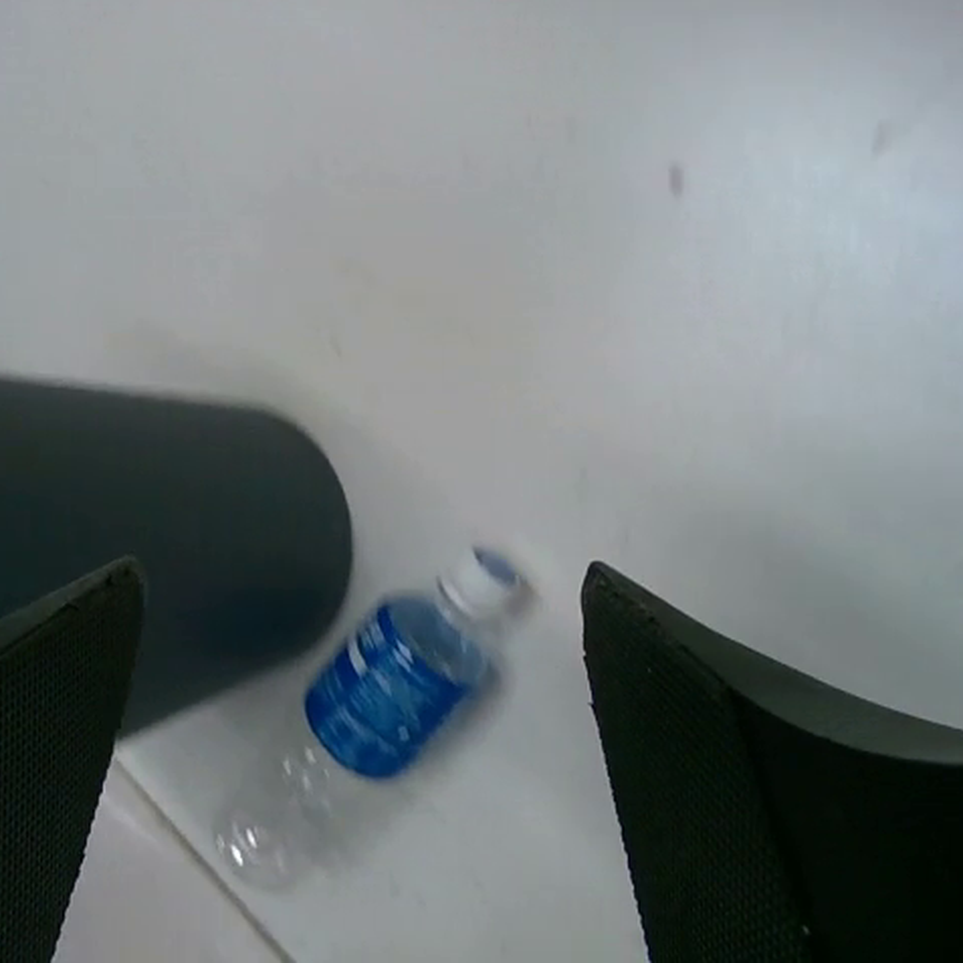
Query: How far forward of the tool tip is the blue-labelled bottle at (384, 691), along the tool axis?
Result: 7.2 cm
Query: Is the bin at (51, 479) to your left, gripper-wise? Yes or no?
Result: Yes
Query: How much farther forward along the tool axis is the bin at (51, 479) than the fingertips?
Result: 9.8 cm
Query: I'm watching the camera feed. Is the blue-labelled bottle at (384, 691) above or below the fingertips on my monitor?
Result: Below
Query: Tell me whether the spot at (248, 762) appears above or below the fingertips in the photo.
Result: Below
